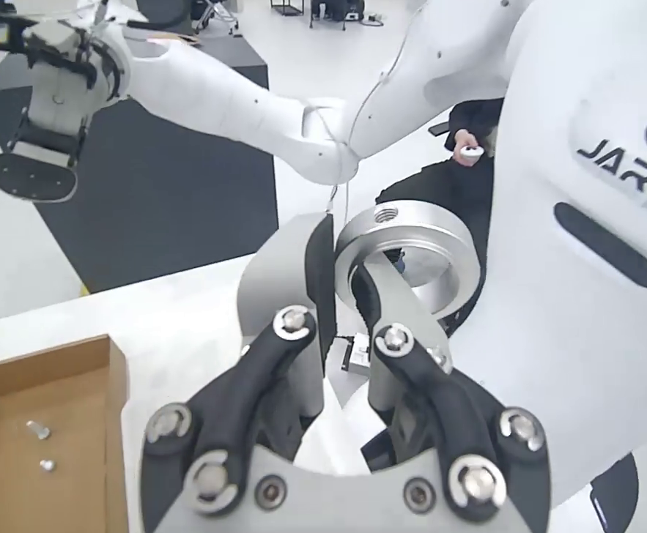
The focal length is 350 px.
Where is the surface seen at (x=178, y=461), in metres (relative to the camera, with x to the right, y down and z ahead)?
(-0.027, 0.037, 0.068)

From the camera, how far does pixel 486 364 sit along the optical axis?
1.140ft

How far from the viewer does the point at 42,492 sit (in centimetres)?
42.6

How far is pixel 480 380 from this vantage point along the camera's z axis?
0.36 m

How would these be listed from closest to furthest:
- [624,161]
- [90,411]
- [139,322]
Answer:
[624,161]
[90,411]
[139,322]

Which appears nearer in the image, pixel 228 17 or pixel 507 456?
pixel 507 456

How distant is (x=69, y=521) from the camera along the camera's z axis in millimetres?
407

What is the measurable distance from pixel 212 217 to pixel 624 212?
1.28 m

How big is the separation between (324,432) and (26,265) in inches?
74.45

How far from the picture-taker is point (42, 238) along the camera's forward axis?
1.83 meters

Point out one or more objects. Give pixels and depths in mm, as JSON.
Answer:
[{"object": "silver metal collar", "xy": [434, 231], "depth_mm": 116}]

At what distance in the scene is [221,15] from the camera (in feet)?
12.00

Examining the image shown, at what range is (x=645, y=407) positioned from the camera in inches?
8.82

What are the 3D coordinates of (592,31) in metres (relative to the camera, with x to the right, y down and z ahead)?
(0.147, -0.128, 0.168)

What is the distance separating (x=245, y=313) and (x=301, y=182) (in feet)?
7.18

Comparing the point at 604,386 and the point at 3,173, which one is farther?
the point at 3,173

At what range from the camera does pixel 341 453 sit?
463 millimetres

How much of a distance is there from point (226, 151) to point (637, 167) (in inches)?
45.24
